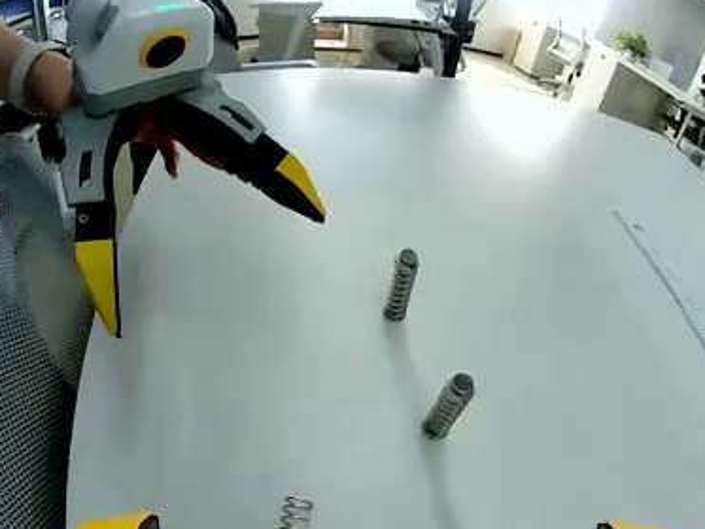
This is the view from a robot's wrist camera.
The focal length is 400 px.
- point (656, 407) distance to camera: 24.4 centimeters.
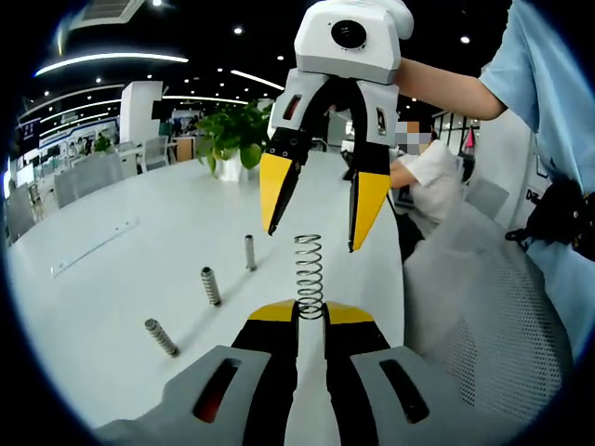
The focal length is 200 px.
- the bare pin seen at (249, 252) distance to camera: 26.9 centimeters.
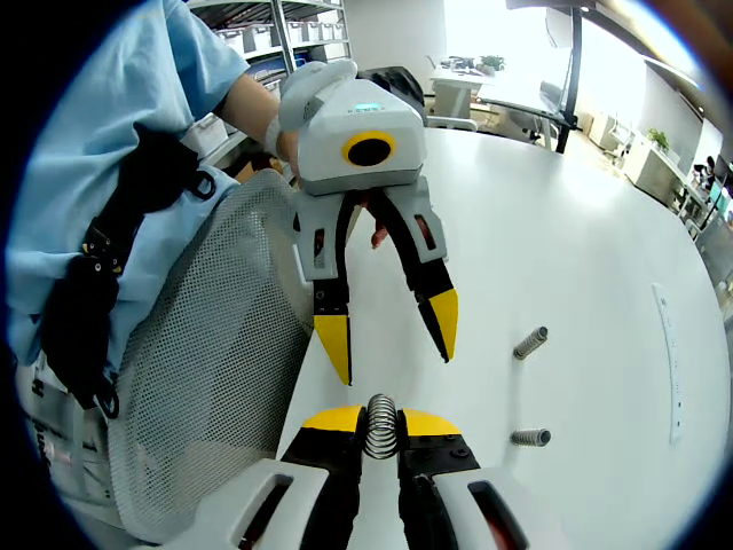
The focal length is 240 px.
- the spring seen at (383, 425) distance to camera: 9.5 centimeters.
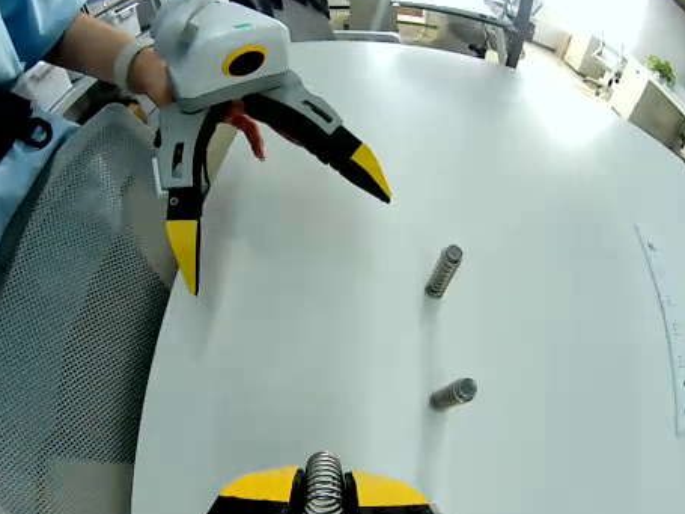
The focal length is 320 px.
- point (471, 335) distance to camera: 23.8 centimeters.
